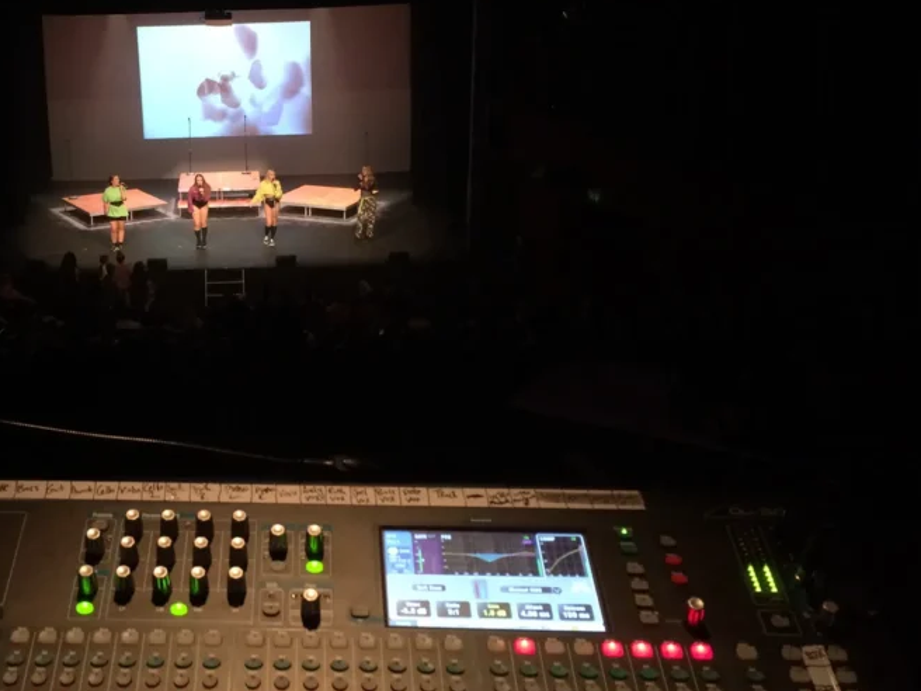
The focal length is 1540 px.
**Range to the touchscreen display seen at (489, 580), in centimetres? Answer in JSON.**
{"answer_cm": 109.9}

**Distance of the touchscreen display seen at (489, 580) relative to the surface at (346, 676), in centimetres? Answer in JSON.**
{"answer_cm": 13.3}

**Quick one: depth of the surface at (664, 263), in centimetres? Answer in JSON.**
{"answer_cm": 122.7}

